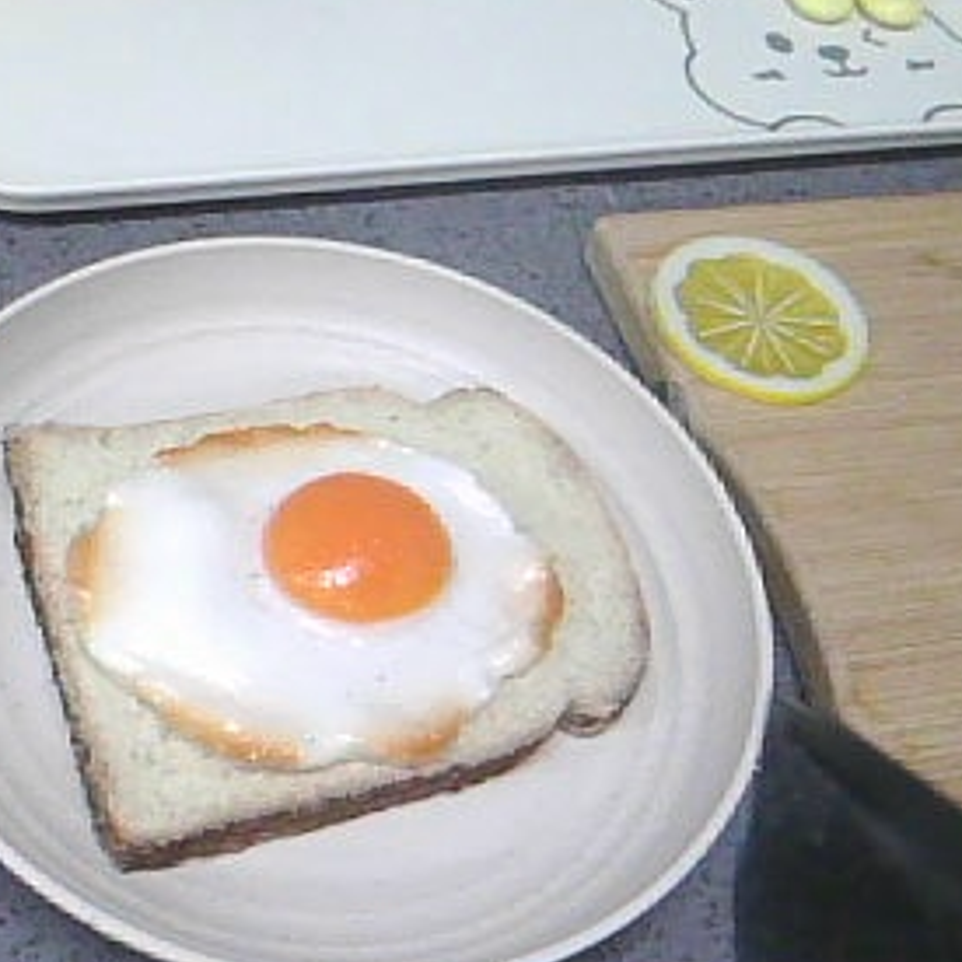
Is the lemon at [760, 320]'s pixel x-coordinate less than half the image width?
1: no
2: yes
1

If the camera rolled a full turn around its lens axis, which side of the image would the lemon be on, right or left?
1: left
2: right
2

